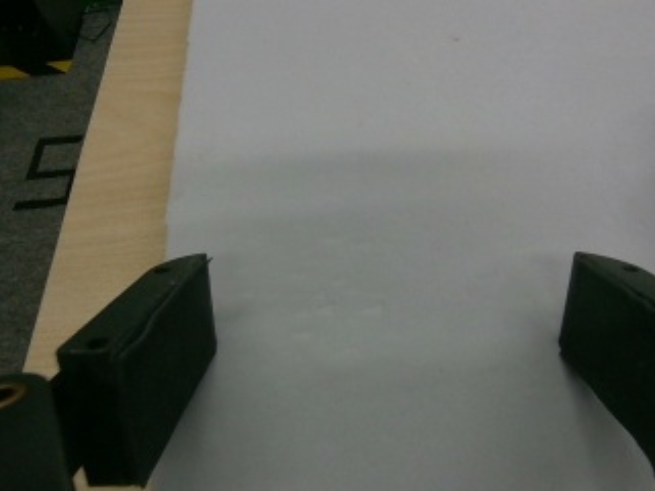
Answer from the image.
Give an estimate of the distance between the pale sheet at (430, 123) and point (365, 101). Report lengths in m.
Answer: 0.024 m.
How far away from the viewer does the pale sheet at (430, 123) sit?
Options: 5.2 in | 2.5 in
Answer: 5.2 in
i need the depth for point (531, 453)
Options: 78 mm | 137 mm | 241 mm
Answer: 78 mm
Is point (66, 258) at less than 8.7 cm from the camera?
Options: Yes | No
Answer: No
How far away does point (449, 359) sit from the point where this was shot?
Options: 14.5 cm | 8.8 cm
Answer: 8.8 cm
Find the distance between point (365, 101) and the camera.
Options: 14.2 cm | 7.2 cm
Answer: 14.2 cm
